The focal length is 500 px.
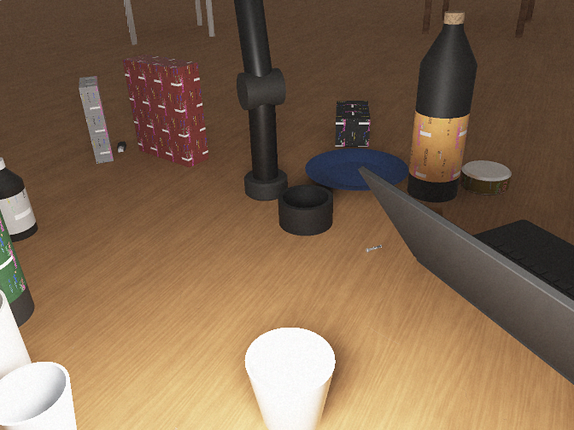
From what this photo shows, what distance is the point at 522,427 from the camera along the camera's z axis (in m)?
0.495

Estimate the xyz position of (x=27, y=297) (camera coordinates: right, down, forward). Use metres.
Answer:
(-0.347, 0.110, 0.646)

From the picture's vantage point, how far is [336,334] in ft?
2.009

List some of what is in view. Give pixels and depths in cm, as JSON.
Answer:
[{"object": "bottle", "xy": [442, 113], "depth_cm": 81.5}, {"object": "box", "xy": [167, 107], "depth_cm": 102.3}]

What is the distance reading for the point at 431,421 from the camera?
50.2cm

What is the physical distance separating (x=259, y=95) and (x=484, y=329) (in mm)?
490

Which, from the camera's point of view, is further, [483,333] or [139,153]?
[139,153]

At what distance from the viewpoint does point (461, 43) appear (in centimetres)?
77.9

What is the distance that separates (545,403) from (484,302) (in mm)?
122

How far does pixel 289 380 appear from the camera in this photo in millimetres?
529

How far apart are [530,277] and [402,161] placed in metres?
0.616

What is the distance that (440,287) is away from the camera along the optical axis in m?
0.688

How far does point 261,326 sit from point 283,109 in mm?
878

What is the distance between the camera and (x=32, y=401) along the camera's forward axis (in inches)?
18.84

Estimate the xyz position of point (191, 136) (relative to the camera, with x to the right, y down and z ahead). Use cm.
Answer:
(-20.3, -16.8, 104.2)

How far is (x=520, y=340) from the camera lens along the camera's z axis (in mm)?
591

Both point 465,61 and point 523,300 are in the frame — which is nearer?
point 523,300
